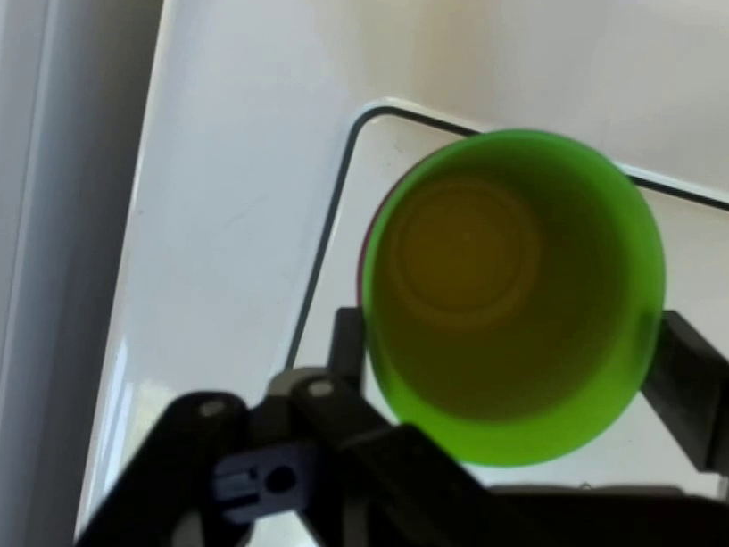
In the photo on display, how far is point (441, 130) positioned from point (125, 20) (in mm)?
206

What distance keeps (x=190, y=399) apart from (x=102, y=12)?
0.294m

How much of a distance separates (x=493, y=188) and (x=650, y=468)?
0.173 metres

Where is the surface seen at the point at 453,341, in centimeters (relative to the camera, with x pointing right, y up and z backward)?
(3.2, -2.4, -23.3)

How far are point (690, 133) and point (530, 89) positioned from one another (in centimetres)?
6.9

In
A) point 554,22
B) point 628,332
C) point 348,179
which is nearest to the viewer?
point 628,332

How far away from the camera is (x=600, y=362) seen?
0.184 metres

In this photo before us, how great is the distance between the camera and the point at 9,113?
29.4 cm

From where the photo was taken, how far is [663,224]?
0.924ft

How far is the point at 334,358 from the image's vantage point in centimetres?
13.5

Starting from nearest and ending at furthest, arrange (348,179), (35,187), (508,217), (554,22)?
(508,217) < (554,22) < (348,179) < (35,187)

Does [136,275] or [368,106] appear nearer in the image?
[368,106]

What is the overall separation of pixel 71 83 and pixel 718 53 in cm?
29.9

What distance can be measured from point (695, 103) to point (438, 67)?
106 millimetres

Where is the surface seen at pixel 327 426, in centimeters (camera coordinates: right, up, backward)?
(-0.6, -2.5, -10.9)

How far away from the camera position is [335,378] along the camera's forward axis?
12.4 centimetres

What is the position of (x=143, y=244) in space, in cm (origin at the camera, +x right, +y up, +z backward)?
(-9.8, 1.3, -29.4)

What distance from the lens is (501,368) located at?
0.211 meters

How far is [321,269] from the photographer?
29.9 centimetres

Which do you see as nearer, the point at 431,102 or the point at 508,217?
the point at 508,217

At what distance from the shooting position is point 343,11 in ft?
0.856

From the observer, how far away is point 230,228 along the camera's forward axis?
0.959ft

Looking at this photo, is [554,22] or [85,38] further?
[85,38]
